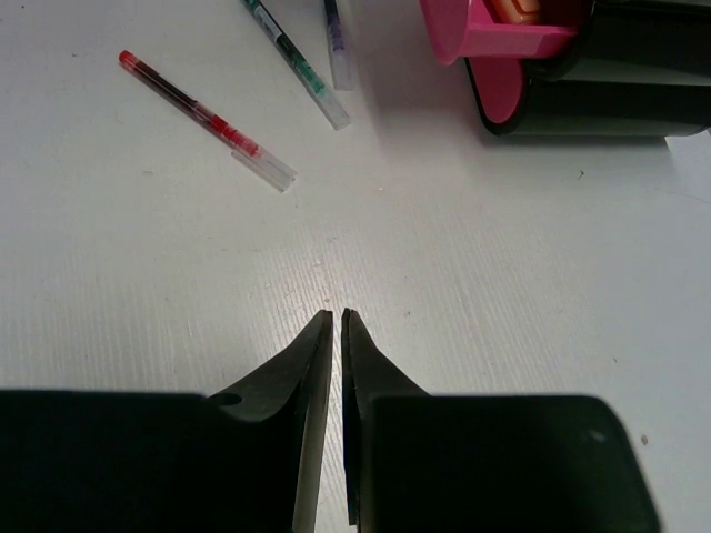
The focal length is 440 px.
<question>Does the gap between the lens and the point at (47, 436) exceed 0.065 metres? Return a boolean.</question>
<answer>false</answer>
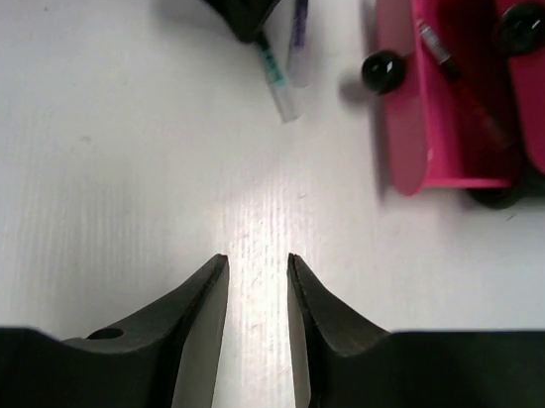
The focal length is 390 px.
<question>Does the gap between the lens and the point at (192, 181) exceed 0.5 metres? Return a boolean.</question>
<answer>false</answer>
